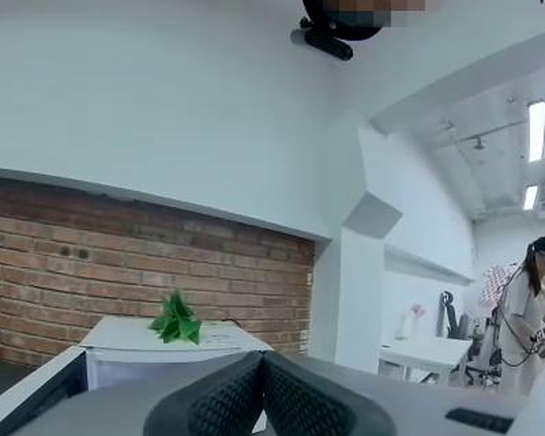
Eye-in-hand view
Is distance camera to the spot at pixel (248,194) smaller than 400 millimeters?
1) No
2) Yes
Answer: 1
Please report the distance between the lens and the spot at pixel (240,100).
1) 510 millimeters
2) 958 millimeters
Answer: 2
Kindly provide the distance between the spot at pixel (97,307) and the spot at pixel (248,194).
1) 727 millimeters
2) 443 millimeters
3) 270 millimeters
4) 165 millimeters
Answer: 1
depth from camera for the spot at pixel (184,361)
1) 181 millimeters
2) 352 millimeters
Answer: 2
